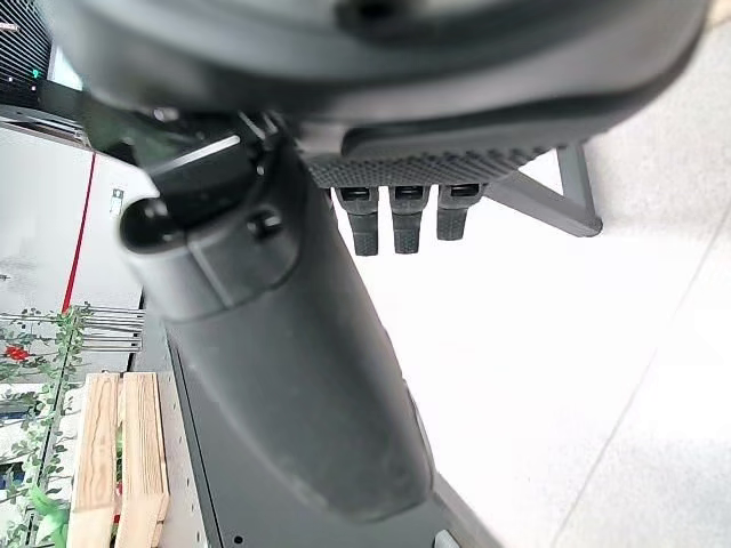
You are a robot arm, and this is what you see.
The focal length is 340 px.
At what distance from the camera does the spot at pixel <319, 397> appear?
6.4 cm, roughly.

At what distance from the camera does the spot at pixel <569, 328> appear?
47.3 cm, roughly.

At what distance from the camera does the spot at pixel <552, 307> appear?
49.4 cm, roughly.

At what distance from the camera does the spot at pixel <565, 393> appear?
46.6 cm, roughly.

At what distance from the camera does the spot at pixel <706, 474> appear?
35.1 cm, roughly.

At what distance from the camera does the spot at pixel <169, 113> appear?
5.0 cm, roughly.

